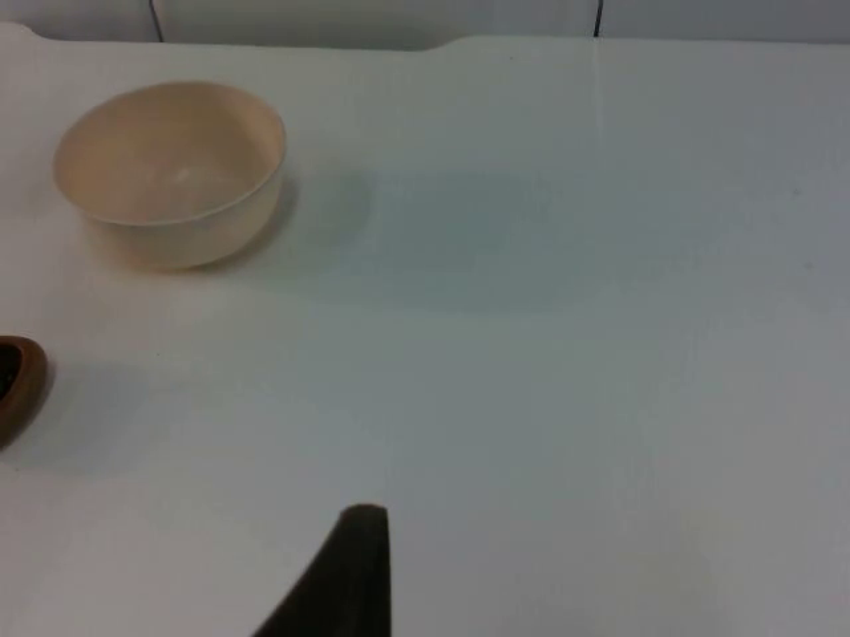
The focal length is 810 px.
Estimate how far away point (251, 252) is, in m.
0.55
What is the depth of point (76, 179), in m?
0.54
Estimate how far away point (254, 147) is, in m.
0.57
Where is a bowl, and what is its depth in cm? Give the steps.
Position in the image: (173, 170)
Edge pixels: (100, 105), (264, 224)
Size in pixels = sqrt((264 - 100)**2 + (224 - 105)**2) = 203 px
Actual size ~ 14.2 cm
Distance from the camera = focal length * actual size / size in pixels = 810 * 14.2 / 203 = 56.7 cm
